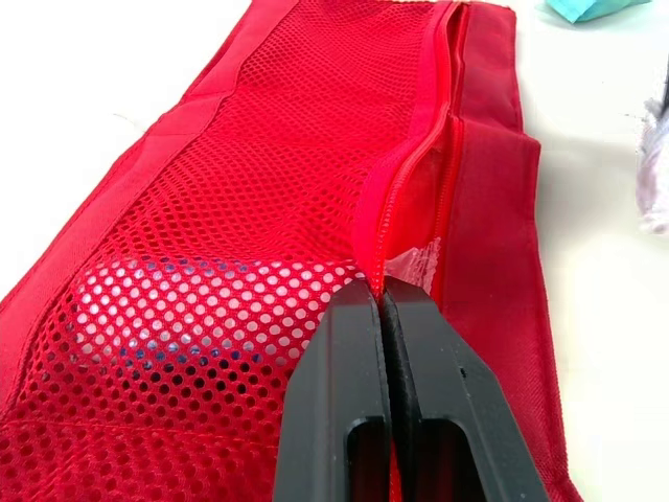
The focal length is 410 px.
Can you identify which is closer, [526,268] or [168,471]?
[168,471]

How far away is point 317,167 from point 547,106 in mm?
147

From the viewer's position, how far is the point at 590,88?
0.759ft

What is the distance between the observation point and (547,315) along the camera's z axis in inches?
5.25

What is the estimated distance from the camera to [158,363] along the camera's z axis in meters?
0.102

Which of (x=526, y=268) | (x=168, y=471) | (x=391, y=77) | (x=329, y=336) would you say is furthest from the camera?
(x=391, y=77)

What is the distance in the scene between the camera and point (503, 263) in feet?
0.466

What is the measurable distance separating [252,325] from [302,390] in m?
0.046

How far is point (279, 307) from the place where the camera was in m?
0.107

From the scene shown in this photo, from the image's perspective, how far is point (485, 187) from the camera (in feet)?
0.508

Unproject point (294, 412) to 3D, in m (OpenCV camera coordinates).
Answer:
(-0.006, 0.023, 0.060)

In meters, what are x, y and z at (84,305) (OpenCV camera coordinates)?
(-0.069, 0.014, 0.111)

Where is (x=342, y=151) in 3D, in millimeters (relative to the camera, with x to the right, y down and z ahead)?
(3, -39, 156)

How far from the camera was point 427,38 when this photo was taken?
0.203m

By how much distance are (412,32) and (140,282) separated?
179mm

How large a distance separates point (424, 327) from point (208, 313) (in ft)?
0.201

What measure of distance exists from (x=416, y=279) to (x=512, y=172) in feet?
0.233

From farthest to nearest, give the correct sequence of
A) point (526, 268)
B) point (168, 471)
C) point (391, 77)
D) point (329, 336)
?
point (391, 77)
point (526, 268)
point (168, 471)
point (329, 336)

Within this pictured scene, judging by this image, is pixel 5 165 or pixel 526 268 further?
pixel 5 165

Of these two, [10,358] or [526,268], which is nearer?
[10,358]

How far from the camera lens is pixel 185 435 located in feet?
0.311

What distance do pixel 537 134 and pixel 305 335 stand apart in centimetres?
16.3

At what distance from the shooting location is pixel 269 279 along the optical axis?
111 millimetres
